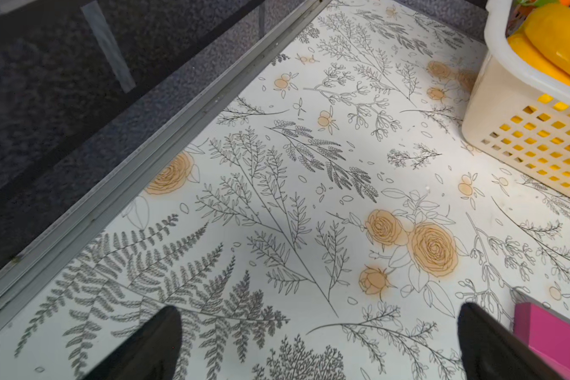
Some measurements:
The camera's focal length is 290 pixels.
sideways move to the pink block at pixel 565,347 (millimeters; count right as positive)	163
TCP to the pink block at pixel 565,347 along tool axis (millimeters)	50
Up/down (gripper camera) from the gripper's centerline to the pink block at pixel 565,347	down
